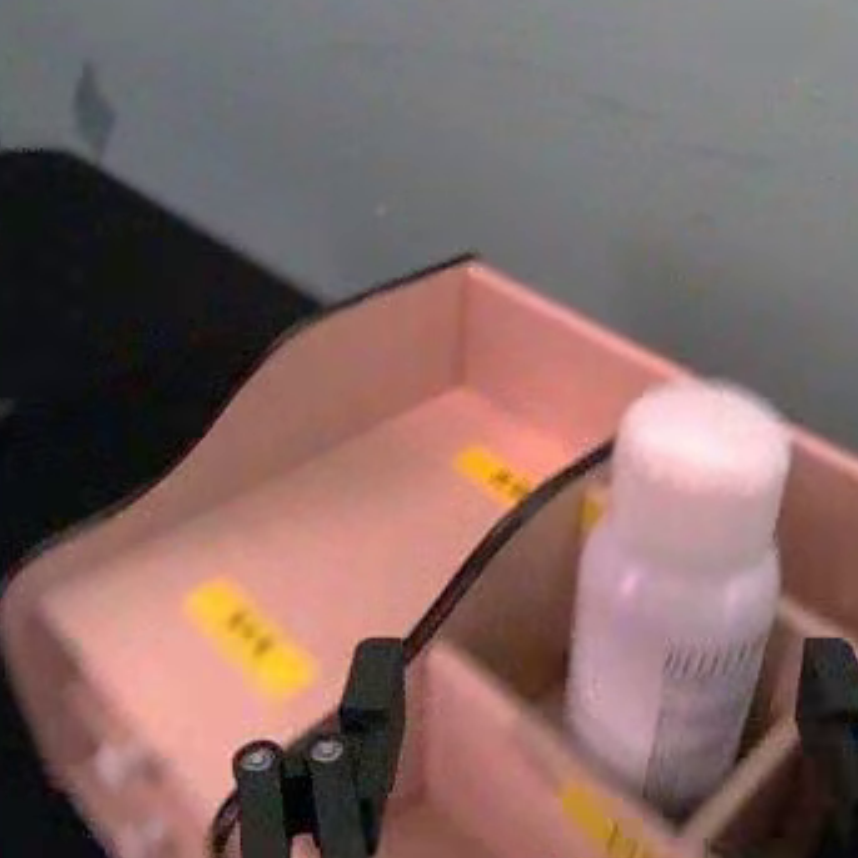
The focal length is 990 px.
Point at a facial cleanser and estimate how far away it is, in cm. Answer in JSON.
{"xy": [676, 596], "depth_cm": 20.1}
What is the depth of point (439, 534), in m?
0.324
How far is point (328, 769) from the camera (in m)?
0.133
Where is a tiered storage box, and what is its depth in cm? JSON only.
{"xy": [326, 494], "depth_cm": 33.6}
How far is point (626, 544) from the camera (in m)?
0.204
